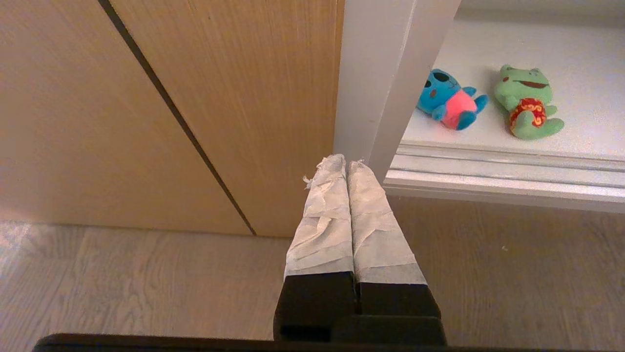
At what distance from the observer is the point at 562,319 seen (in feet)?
2.073

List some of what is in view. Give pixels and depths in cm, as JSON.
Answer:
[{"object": "silver floor rails", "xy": [502, 166], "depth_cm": 70.2}, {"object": "white bottom shelf", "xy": [586, 122], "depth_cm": 73.3}, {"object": "white upright post", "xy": [385, 73], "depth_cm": 38.9}, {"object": "green frog", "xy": [525, 99], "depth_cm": 68.5}, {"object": "blue plush toy", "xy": [448, 99], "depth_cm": 68.3}, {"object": "light wooden panel", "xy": [161, 107], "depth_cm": 29.2}]

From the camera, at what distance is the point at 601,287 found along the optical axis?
0.657 m

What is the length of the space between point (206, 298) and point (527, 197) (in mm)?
739

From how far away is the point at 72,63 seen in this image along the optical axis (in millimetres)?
246

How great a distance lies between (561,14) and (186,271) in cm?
119.7

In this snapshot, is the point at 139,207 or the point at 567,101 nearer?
the point at 139,207

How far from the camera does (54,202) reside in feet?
1.836

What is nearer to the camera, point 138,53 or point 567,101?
point 138,53

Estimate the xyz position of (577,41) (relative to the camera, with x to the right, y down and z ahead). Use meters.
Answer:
(0.710, -0.373, 0.842)

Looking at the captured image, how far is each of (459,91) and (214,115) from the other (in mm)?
584

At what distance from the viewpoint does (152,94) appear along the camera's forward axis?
27.5 cm

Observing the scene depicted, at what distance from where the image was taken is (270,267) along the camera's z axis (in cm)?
68.2

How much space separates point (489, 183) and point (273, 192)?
496mm

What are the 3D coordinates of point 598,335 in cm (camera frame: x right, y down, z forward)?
(56.1, 30.5, 61.9)

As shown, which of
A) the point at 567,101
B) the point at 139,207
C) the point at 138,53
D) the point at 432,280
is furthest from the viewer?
the point at 567,101

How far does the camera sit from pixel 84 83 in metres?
0.268

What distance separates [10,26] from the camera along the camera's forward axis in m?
0.218
